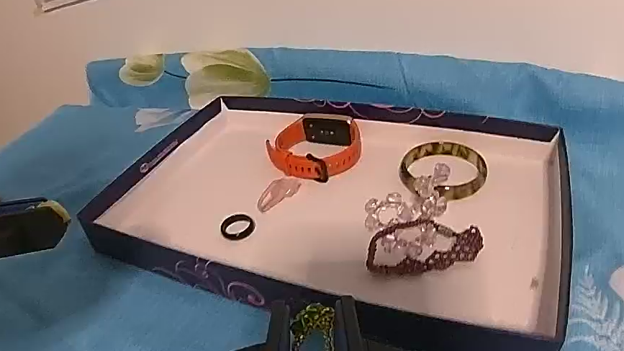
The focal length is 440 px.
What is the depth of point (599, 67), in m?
0.31
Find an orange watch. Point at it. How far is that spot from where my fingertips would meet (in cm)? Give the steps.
Where the fingertips would meet: at (311, 327), depth ≈ 12.9 cm
Orange watch: at (327, 131), depth ≈ 34.8 cm
Forward = object depth - fingertip depth = 34.8 - 12.9 = 21.9 cm
Right of the fingertips ≈ 1.4 cm
Down from the fingertips ≈ -9.5 cm
Total distance = √(forward² + right² + down²) = √(21.9² + 1.4² + (-9.5)²) = 23.9 cm
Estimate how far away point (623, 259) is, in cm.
21.3
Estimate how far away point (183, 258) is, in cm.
23.5
